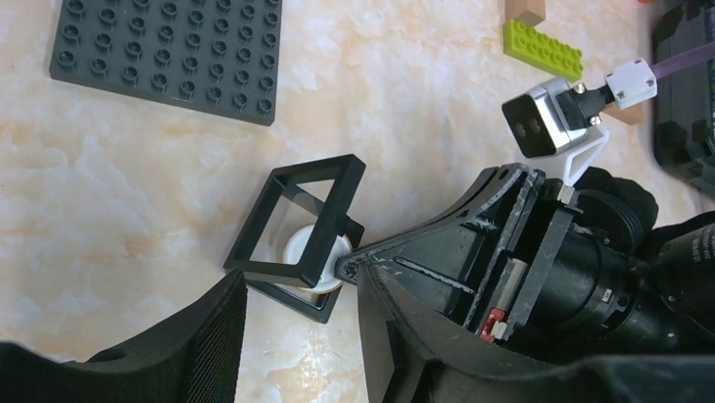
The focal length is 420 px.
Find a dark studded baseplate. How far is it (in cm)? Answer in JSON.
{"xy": [173, 45], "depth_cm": 25.4}
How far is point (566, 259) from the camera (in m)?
0.229
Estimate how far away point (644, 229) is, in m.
0.325
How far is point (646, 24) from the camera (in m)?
0.515
